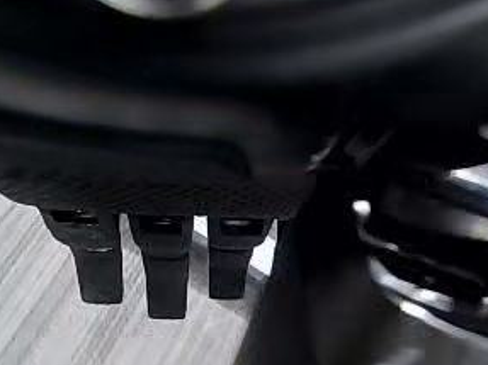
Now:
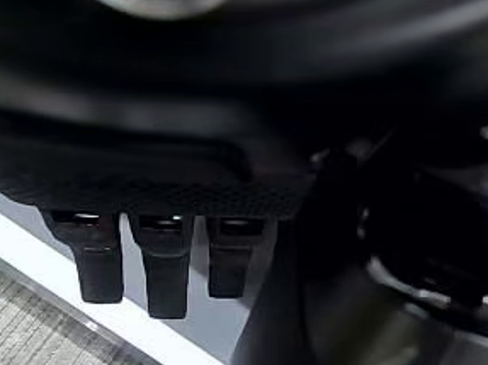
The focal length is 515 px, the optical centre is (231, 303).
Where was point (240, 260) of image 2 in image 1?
on the gripper
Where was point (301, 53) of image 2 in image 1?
on the gripper
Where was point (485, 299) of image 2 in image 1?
on the gripper
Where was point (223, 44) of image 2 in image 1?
on the gripper
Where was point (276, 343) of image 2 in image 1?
on the gripper
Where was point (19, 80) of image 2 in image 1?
on the gripper
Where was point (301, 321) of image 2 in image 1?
on the gripper
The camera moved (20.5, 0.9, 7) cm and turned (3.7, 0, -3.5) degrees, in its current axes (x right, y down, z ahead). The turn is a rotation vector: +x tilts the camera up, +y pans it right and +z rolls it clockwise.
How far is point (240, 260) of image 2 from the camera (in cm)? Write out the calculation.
In image 1: it moves with the camera, so can't triangulate
Estimated depth ~ 14.5 cm
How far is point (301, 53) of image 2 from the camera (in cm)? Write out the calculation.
In image 1: it moves with the camera, so can't triangulate
Estimated depth ~ 5.3 cm
